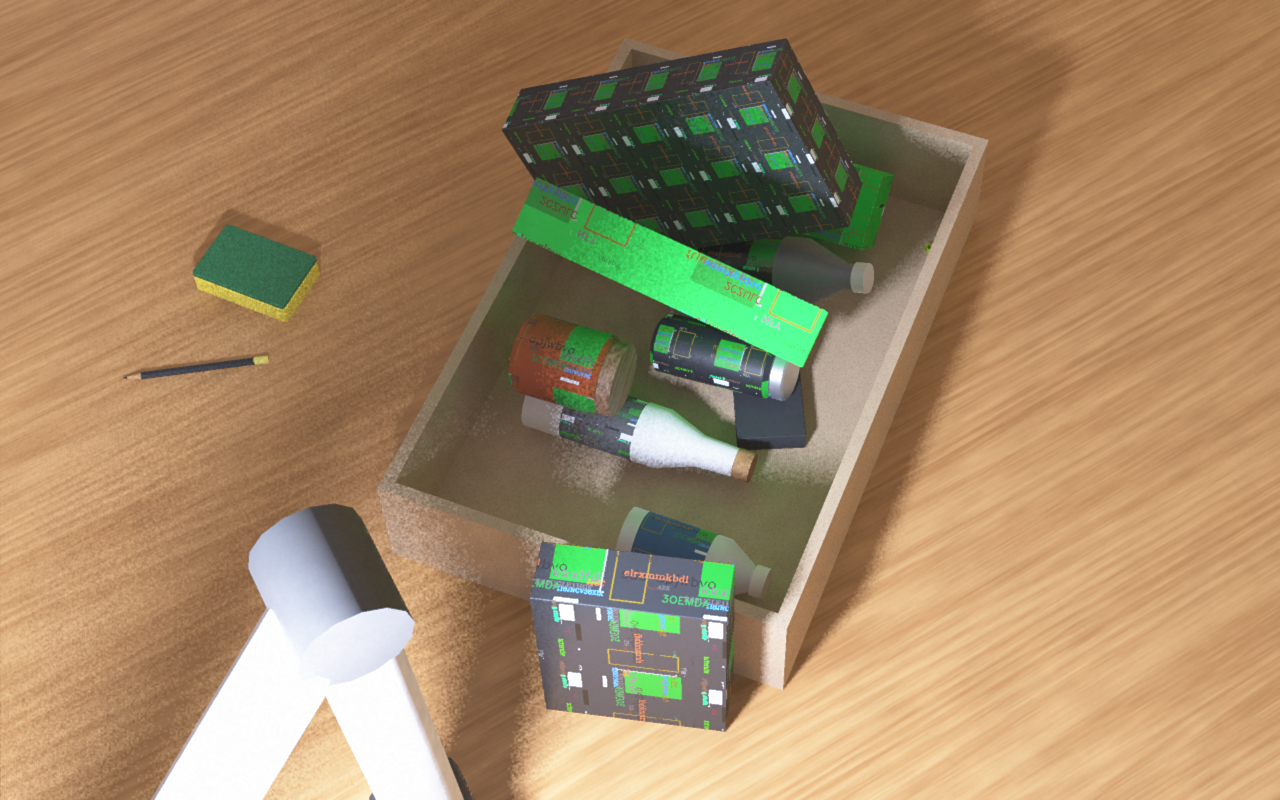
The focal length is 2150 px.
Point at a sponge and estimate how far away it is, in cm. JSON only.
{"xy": [256, 272], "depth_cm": 223.8}
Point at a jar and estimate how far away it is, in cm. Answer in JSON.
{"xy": [572, 365], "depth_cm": 202.9}
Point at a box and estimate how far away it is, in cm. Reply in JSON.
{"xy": [669, 272], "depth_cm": 190.3}
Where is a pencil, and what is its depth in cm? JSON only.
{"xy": [200, 368], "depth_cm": 220.0}
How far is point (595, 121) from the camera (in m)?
2.059
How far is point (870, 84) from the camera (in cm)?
239.8
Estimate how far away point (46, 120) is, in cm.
240.3
